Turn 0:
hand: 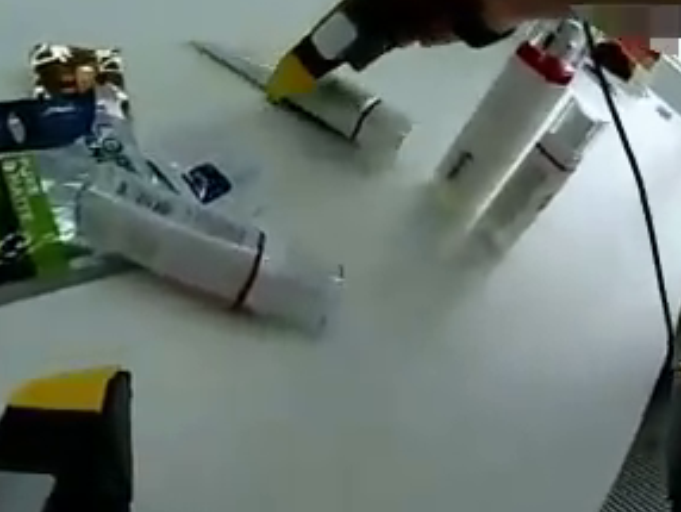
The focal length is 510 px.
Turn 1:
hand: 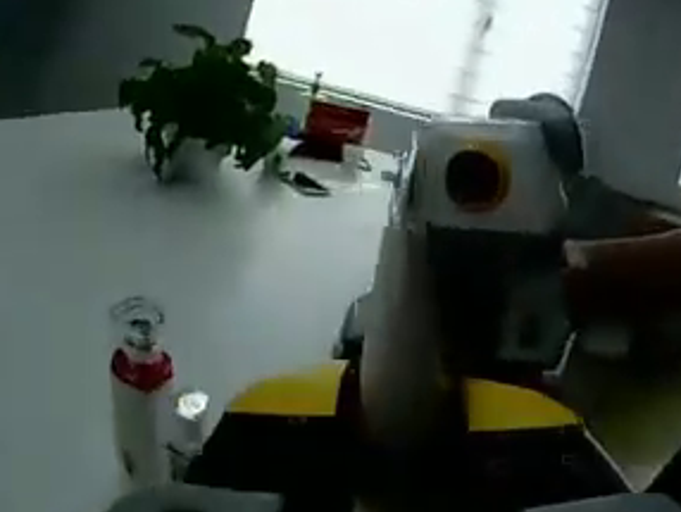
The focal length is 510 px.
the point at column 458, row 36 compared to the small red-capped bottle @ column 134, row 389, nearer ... The small red-capped bottle @ column 134, row 389.
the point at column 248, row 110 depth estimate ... 102.7 centimetres.
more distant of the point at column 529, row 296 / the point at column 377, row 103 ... The point at column 377, row 103.
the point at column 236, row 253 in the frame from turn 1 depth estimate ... 84.5 centimetres.
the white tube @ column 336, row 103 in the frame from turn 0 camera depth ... 34.7 centimetres.
